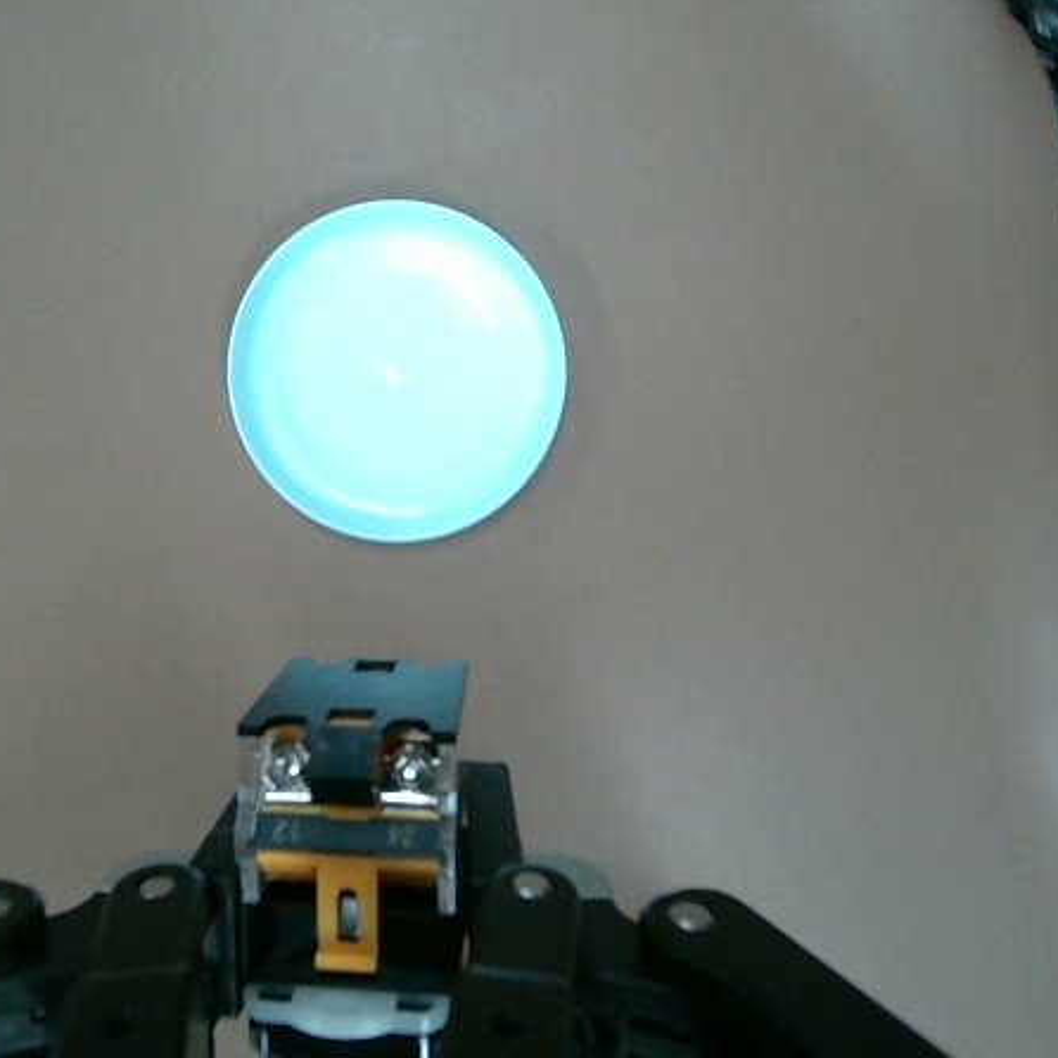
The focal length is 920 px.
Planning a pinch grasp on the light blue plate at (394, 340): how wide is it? roughly 18.7 cm
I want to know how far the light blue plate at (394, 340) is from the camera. roughly 51.8 cm
